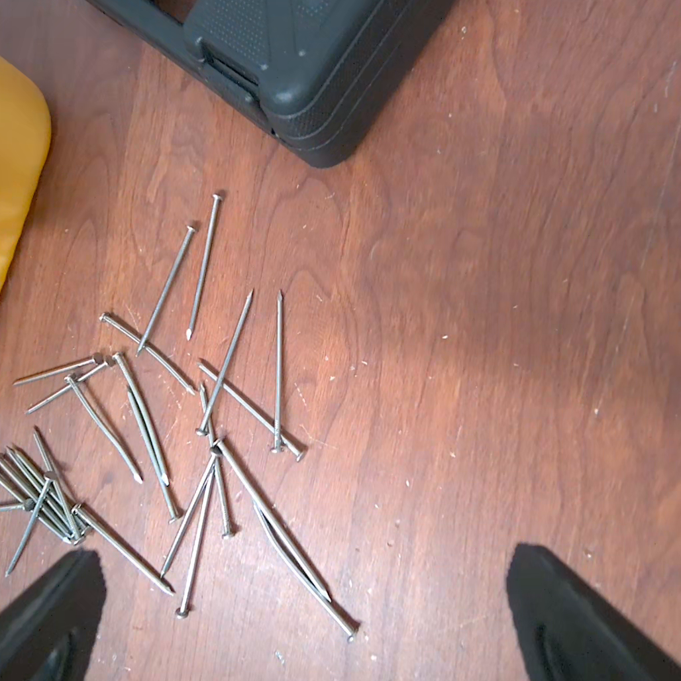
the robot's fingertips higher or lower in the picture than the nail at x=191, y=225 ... Lower
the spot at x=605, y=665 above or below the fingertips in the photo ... Below
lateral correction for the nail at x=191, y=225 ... Left
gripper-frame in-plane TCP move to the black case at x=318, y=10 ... Right 0.1 in / up 4.3 in
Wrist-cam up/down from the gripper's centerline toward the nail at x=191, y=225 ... Up
